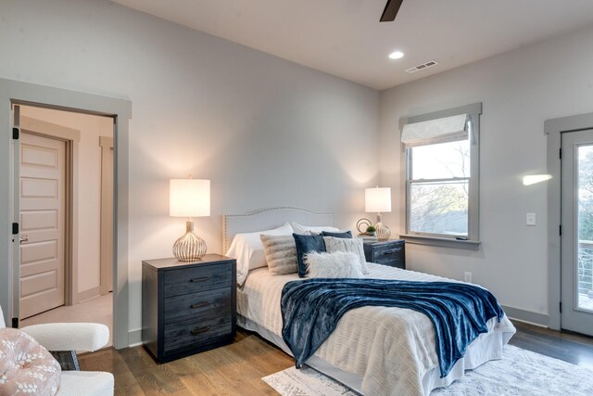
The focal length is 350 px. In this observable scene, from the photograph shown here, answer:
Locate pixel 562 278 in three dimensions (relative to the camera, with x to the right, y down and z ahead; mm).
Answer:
(2653, 803, 3516)

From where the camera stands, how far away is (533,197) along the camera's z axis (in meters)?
3.71

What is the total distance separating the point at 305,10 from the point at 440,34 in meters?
1.42

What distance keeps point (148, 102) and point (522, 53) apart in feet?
12.7

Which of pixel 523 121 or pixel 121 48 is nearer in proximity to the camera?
pixel 121 48

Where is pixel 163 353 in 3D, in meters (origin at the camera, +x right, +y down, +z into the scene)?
(-1.04, 1.22, 2.77)

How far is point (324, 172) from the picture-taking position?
4.60 metres

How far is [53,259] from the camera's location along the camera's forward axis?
417cm

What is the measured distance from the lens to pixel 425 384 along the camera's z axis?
2.13 metres

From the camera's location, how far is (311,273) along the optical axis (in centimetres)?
305

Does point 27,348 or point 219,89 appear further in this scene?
point 219,89

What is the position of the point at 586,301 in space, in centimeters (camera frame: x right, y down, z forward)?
(278, 99, 338)

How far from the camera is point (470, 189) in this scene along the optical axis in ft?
13.9

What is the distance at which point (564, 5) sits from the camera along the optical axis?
2990 mm

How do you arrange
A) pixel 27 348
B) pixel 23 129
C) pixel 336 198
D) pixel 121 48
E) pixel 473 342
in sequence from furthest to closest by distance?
pixel 336 198 → pixel 23 129 → pixel 121 48 → pixel 473 342 → pixel 27 348

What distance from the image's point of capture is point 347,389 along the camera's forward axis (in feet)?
7.80

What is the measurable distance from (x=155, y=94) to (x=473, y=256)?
3.89 metres

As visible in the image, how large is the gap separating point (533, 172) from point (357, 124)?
2.21 metres

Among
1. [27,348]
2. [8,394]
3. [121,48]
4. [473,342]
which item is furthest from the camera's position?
[121,48]

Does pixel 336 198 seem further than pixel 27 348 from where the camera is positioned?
Yes

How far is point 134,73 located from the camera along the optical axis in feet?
10.2

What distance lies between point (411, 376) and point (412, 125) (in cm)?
357

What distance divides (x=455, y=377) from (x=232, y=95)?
3.21 meters
